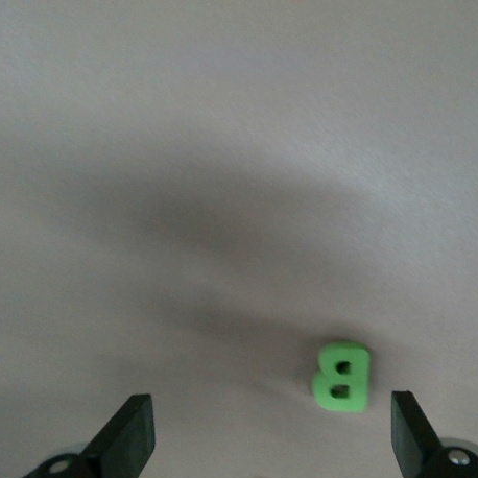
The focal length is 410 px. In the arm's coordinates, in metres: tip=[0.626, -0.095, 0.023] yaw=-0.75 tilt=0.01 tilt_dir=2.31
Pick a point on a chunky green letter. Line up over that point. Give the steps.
Chunky green letter: pixel (340, 386)
Spot straight below the gripper: (277, 371)
Gap right in the picture ~ 0.030 m
Gap up in the picture ~ -0.007 m
Picture right, in the arm's axes = (cos(yaw), sin(yaw)) = (cos(-0.75), sin(-0.75)) = (0.732, -0.682)
Picture up, in the arm's axes = (-sin(yaw), cos(yaw)) = (0.682, 0.732)
Move = gap right * picture right + gap up * picture up = 0.030 * (0.732, -0.682) + (-0.007) * (0.682, 0.732) = (0.017, -0.026) m
New position = tip + move = (0.626, -0.095) + (0.017, -0.026) = (0.643, -0.121) m
Length of the move = sqrt(0.017**2 + (-0.026)**2) = 0.031 m
Lined up to begin with (within 0.02 m)? 0.031 >= 0.02, so no
